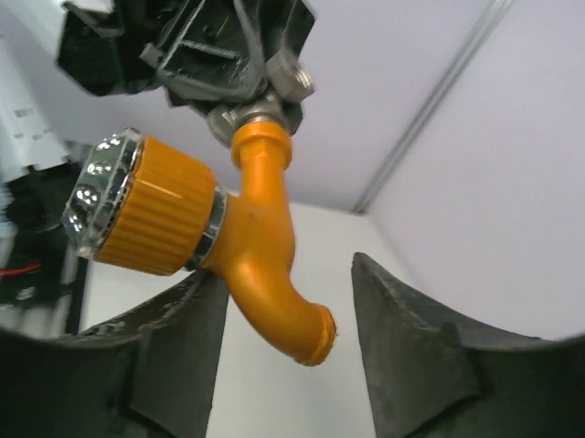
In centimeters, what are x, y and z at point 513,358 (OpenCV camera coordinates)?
(2.7, 1.7, 4.4)

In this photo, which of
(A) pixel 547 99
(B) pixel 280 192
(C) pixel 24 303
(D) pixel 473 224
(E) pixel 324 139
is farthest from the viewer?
(E) pixel 324 139

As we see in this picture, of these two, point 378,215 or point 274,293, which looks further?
point 378,215

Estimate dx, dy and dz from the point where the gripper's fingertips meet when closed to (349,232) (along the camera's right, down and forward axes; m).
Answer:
(0.144, 0.018, 0.789)

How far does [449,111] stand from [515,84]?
0.156m

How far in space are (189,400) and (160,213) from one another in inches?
2.00

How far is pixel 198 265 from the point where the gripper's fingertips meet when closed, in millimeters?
44

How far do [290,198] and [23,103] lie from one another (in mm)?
659

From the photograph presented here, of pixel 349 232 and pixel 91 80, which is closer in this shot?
pixel 91 80

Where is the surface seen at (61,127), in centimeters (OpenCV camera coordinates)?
(-46.2, -18.2, 69.9)

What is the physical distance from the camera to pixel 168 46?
21.4 centimetres

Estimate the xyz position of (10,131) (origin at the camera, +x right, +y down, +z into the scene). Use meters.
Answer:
(-0.322, -0.098, 0.399)

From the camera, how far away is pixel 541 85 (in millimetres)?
691

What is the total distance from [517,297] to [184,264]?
0.737 m

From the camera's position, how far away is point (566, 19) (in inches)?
26.37

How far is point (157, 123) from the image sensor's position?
0.747m

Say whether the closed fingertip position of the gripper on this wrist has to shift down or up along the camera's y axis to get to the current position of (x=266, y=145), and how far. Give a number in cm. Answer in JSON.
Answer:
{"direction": "up", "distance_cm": 4.9}

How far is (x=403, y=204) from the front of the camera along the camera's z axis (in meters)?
0.954

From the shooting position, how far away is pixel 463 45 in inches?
33.01

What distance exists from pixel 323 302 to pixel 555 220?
448 millimetres

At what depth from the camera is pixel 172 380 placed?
7.6 cm

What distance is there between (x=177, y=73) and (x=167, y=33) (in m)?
0.036

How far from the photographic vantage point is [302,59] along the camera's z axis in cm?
75.1

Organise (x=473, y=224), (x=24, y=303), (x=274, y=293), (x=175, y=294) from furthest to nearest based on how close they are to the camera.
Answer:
(x=473, y=224)
(x=24, y=303)
(x=274, y=293)
(x=175, y=294)

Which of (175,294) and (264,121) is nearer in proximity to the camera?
(175,294)

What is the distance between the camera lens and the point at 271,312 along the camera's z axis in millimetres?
117

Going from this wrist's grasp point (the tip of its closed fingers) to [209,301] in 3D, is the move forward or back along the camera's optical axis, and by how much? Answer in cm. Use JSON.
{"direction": "back", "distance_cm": 4.0}
